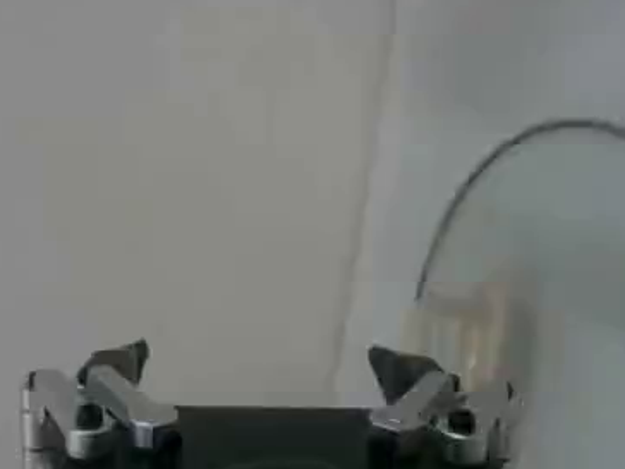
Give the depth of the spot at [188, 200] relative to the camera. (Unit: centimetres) The spot at [188, 200] sits 62.4 cm from the camera.
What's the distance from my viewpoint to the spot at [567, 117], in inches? The spot at [567, 117] is at a depth of 12.9 in.
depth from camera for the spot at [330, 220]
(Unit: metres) From the viewpoint of this photo, the spot at [330, 220] is 0.658 m away.
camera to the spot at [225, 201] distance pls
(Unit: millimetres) The depth of the spot at [225, 201] is 632 mm.
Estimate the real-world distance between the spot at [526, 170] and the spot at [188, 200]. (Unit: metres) Measured in 3D, the distance from the spot at [526, 170] to the spot at [188, 200] is 0.376 m.
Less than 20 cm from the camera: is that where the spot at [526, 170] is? No
